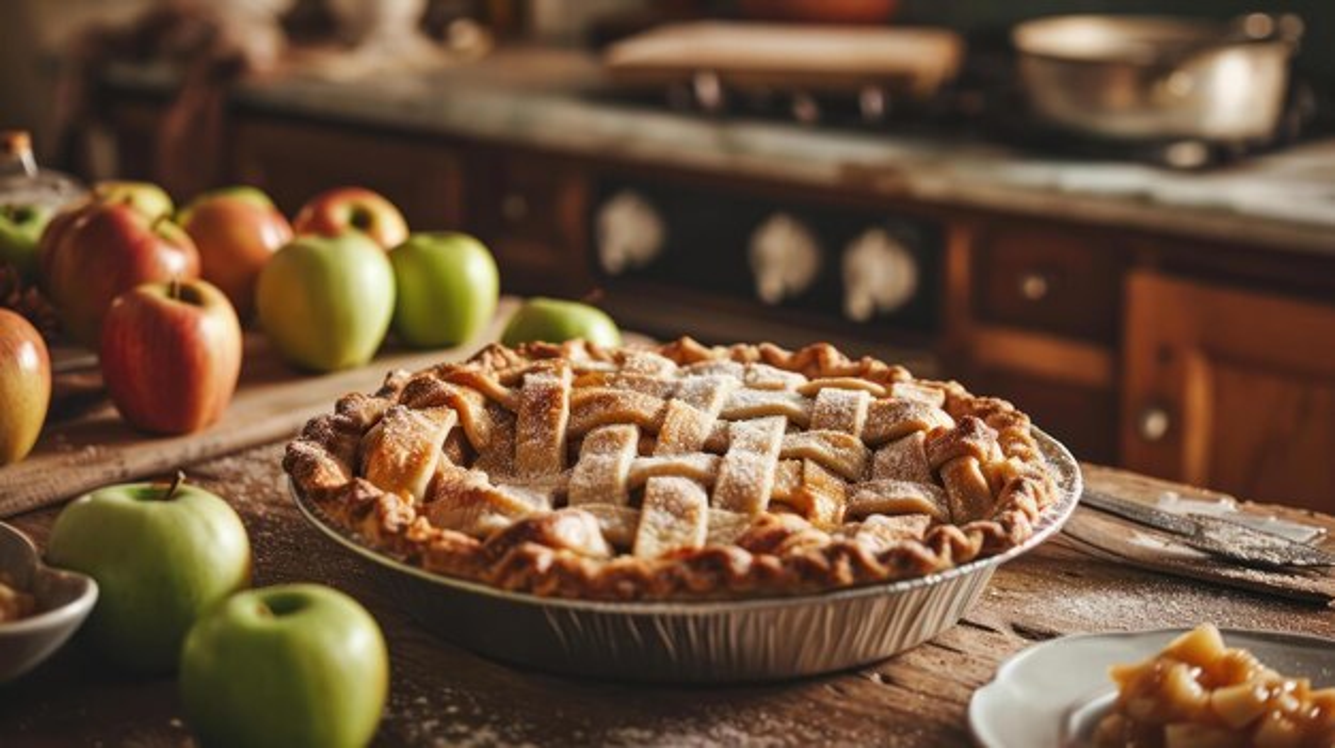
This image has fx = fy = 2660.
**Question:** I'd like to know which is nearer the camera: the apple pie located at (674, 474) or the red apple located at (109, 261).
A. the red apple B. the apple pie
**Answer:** B

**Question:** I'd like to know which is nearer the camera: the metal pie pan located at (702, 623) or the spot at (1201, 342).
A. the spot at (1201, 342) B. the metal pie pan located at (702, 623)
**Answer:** B

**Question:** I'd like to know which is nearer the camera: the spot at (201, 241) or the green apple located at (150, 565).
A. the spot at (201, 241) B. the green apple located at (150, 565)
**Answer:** B

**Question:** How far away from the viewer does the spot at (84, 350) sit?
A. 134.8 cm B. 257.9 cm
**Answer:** A

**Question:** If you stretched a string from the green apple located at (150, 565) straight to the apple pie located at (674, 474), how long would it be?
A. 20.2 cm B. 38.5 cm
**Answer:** A

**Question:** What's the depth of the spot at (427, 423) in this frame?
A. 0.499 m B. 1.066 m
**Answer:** B

